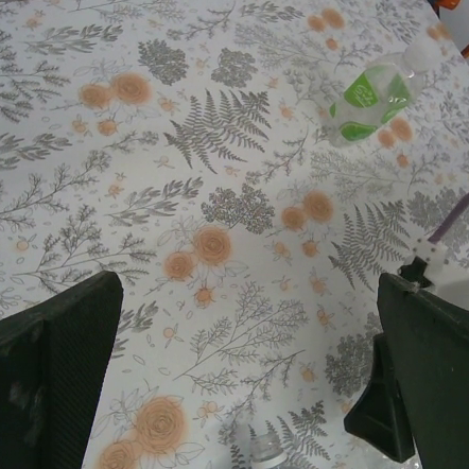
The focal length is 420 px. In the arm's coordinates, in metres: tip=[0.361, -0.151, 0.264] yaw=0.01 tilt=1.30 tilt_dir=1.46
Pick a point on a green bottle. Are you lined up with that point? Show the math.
Green bottle: at (365, 100)
Where the gripper would land if lowered vertically: (142, 354)
Error right in the image ≈ 0.211 m
Error up in the image ≈ 0.279 m
Image right, in the arm's axes = (cos(yaw), sin(yaw)) = (cos(0.01), sin(0.01)) = (1.000, 0.010)
Image up, in the arm's axes = (-sin(yaw), cos(yaw)) = (-0.010, 1.000)
Move = error right * image right + error up * image up = 0.211 * (1.000, 0.010) + 0.279 * (-0.010, 1.000) = (0.208, 0.281) m
New position = tip + move = (0.361, -0.151) + (0.208, 0.281) = (0.569, 0.130) m
Length of the move = sqrt(0.208^2 + 0.281^2) = 0.350 m
Lined up (within 0.02 m)? 0.350 >= 0.02, so no
